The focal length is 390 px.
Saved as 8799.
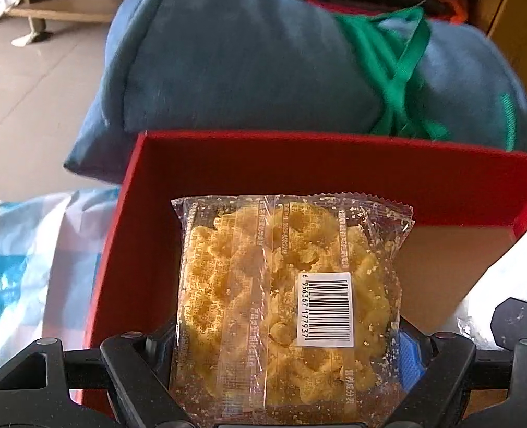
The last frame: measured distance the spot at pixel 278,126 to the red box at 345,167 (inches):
1.9
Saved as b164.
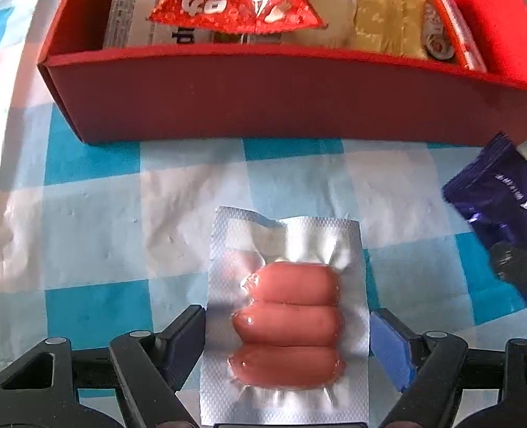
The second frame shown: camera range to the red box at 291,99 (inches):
7.0
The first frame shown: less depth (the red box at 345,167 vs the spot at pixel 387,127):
red box at 345,167
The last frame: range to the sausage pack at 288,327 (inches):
5.5
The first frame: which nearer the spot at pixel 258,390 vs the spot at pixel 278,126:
spot at pixel 258,390
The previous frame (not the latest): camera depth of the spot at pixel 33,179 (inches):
24.2
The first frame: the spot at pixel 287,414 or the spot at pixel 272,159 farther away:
spot at pixel 272,159
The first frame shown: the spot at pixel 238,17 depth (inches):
10.0
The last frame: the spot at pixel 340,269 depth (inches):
6.1
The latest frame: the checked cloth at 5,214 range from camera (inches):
7.0
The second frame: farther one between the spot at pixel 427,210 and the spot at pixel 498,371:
spot at pixel 427,210
